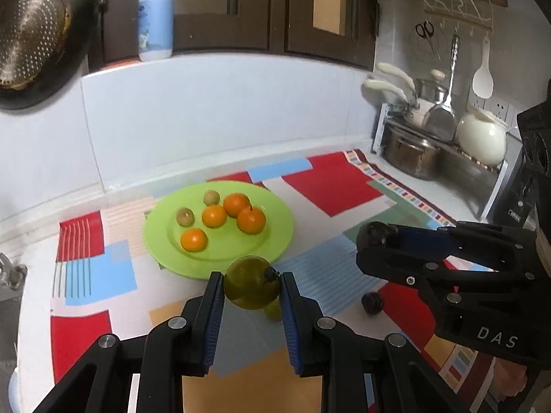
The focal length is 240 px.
Does the green fruit stretch wider than 13 mm?
Yes
Which of the patterned cloth and the green fruit is at the front, depth-wise?
Looks like the green fruit.
